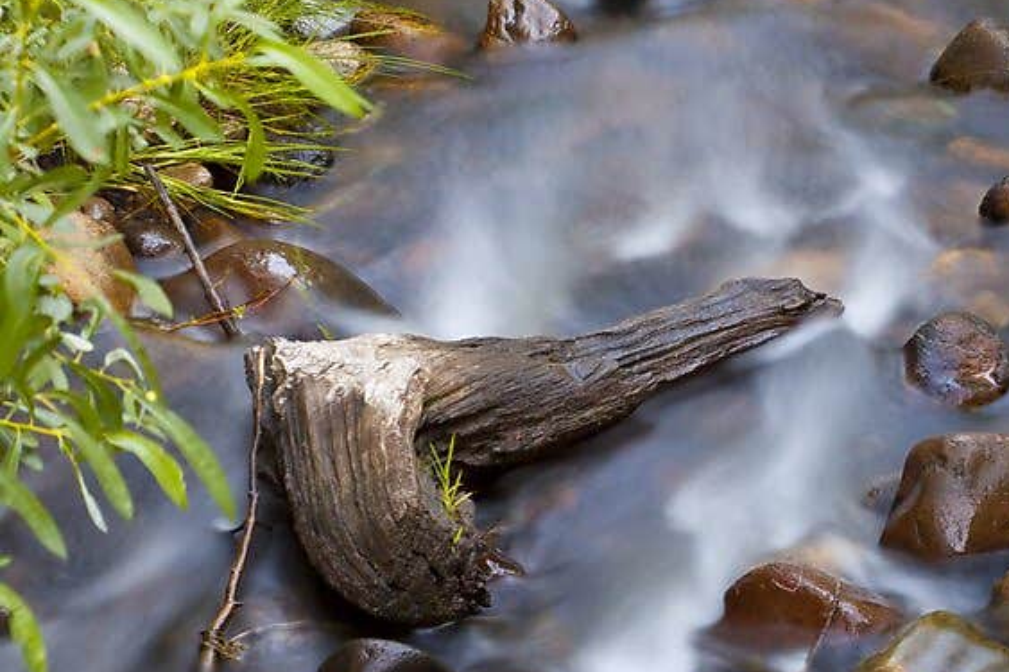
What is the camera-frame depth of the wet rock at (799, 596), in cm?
445.7
